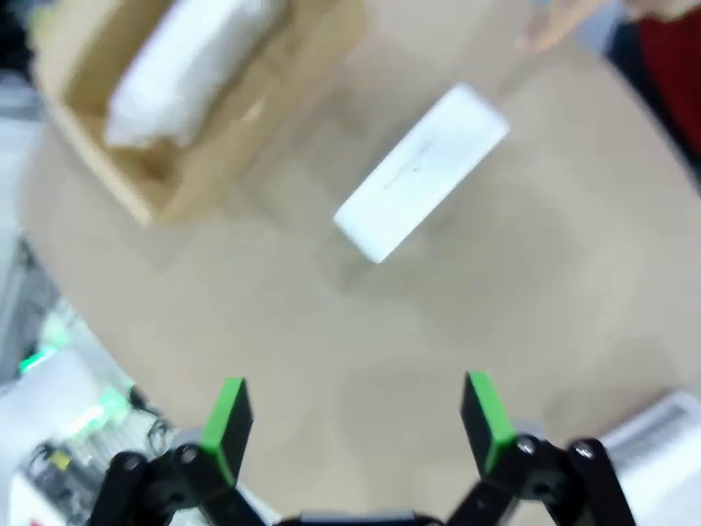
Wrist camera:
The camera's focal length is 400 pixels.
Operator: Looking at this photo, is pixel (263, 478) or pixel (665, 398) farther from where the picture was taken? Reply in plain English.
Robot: pixel (263, 478)
